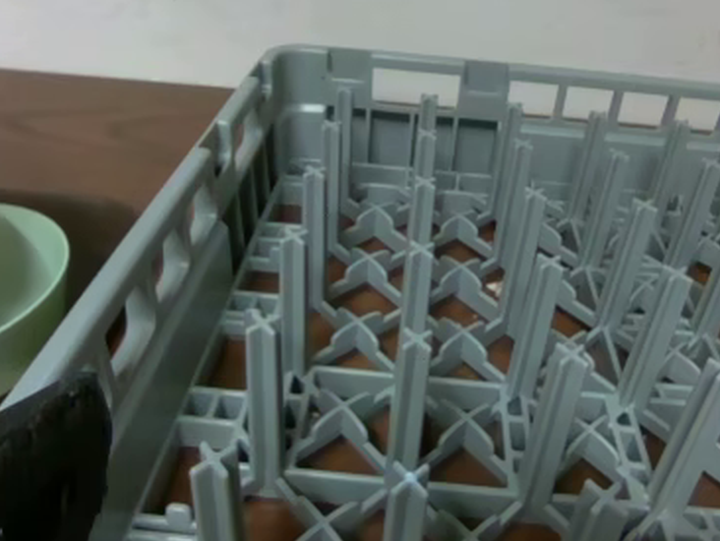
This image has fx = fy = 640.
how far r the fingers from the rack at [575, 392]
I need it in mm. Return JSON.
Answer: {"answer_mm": 153}
